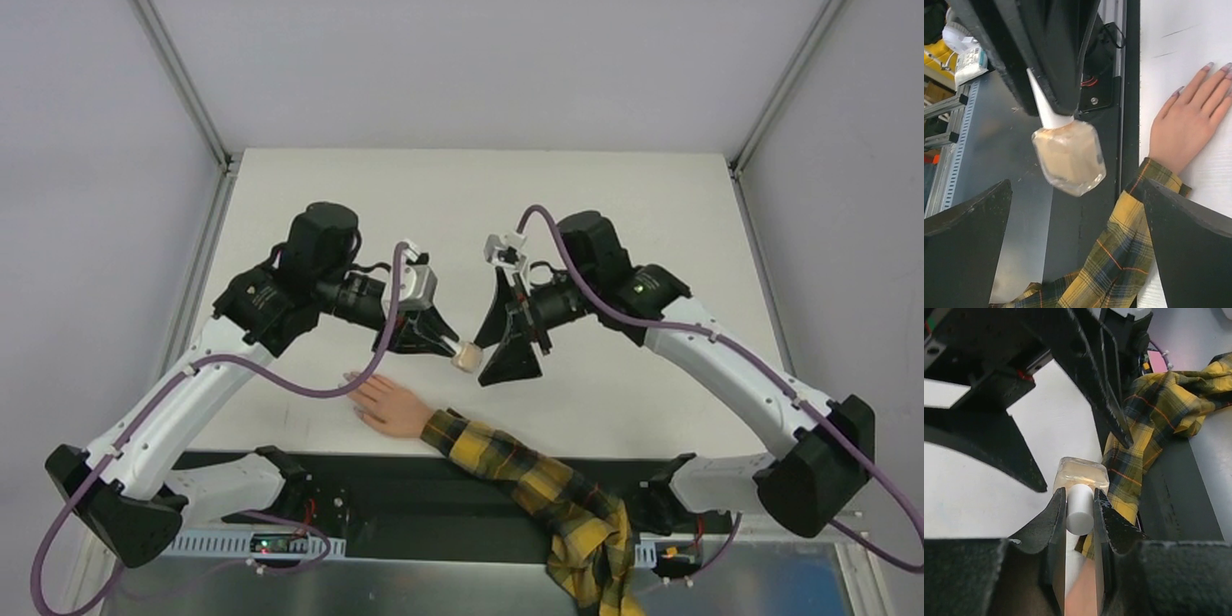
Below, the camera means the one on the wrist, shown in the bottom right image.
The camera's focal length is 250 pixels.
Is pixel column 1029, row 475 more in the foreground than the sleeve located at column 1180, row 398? yep
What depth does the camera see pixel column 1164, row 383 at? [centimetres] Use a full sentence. Pixel column 1164, row 383 lies at roughly 41cm from the camera.
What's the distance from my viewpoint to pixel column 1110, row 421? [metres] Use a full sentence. Pixel column 1110, row 421 is at a depth of 0.16m.
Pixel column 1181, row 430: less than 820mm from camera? yep
